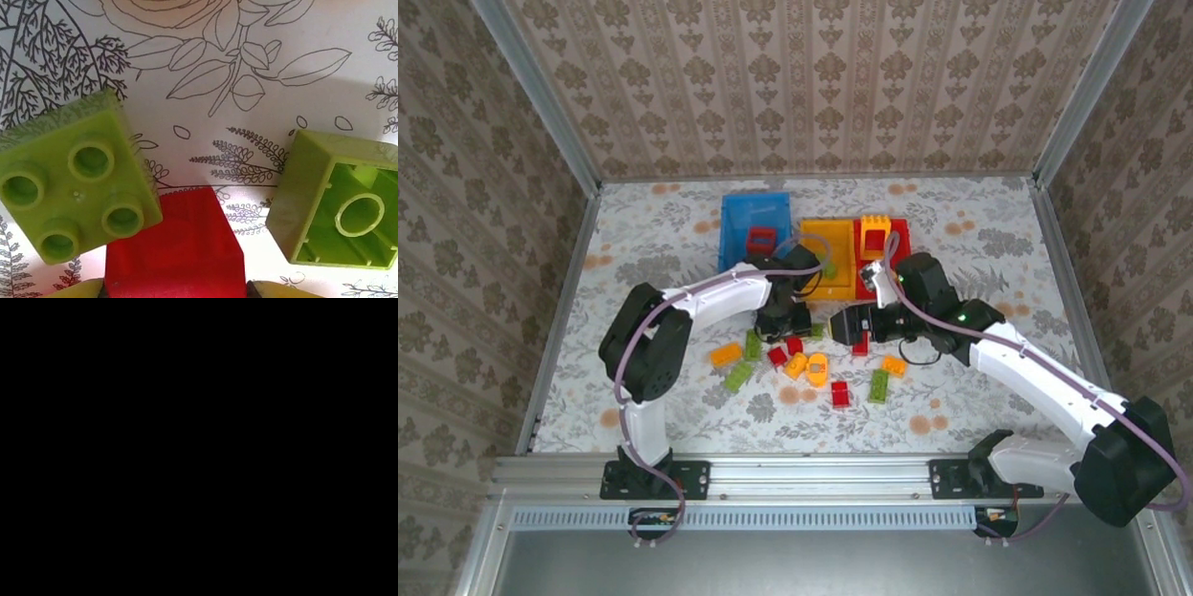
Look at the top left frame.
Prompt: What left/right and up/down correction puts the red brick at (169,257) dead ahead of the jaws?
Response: Left 0.3 cm, then up 1.4 cm.

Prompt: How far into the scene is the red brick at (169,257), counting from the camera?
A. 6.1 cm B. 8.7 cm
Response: B

